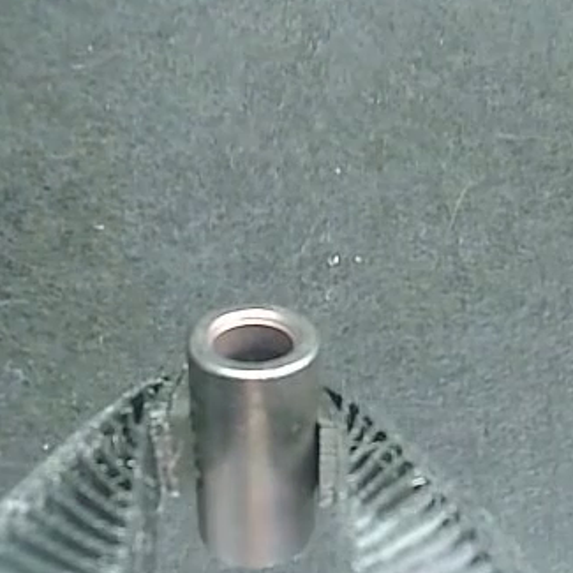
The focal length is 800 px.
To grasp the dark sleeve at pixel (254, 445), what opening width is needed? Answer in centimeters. 1.8 cm
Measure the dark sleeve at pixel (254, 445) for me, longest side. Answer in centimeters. 4.1 cm
